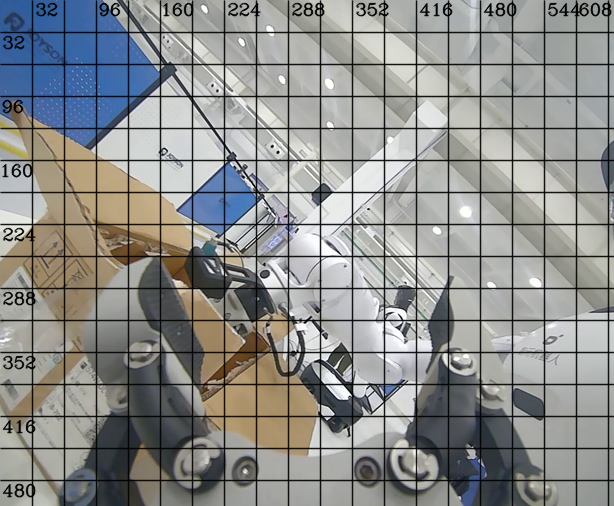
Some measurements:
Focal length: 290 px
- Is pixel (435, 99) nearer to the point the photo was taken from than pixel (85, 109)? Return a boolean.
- false
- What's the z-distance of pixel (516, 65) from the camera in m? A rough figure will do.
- approximately 4.1 meters
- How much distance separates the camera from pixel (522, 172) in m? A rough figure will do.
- approximately 4.4 meters
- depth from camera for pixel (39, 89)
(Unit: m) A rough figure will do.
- approximately 1.8 meters
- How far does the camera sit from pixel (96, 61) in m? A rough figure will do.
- approximately 1.9 meters
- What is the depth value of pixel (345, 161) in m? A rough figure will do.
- approximately 7.2 meters
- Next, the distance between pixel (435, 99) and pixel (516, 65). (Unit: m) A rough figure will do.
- approximately 1.2 meters
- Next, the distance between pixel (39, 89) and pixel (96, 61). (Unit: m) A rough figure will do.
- approximately 0.4 meters
